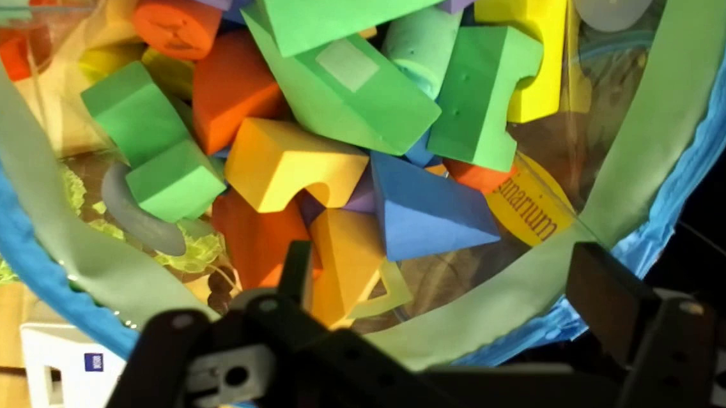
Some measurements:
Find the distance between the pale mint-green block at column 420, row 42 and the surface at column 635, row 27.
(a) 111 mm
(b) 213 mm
(a) 111 mm
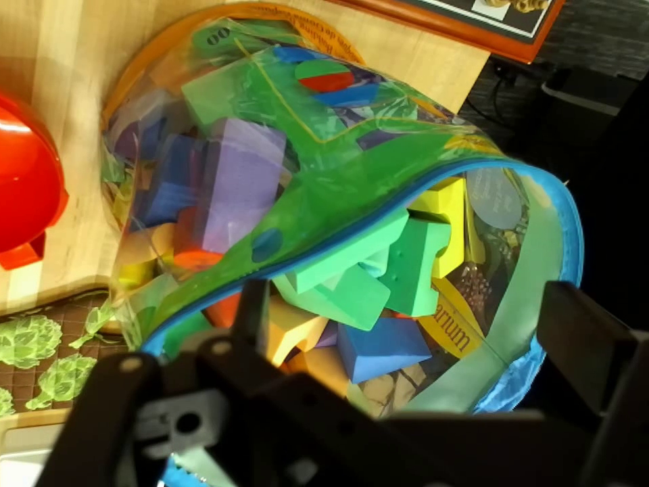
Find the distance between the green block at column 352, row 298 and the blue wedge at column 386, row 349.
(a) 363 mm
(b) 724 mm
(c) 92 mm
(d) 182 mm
(c) 92 mm
